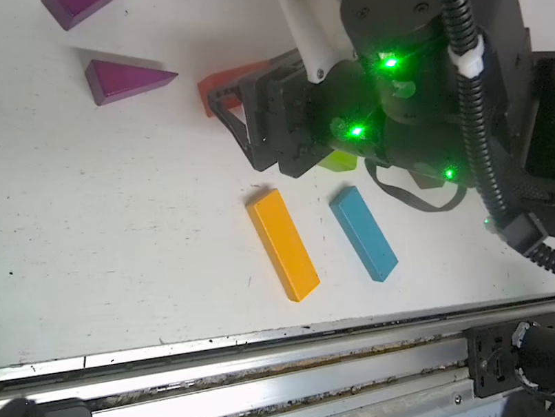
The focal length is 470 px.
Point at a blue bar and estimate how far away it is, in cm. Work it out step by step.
Pixel: (349, 207)
Opposite edges: (340, 192), (388, 274)
Apparent size = sqrt((388 - 340)**2 + (274 - 192)**2) = 95 px
True size ~ 9.3 cm
Distance from the camera = focal length * true size / apparent size = 470 * 9.3 / 95 = 46.0 cm
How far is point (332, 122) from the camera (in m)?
0.283
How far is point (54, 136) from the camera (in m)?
0.331
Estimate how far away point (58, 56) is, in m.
0.339
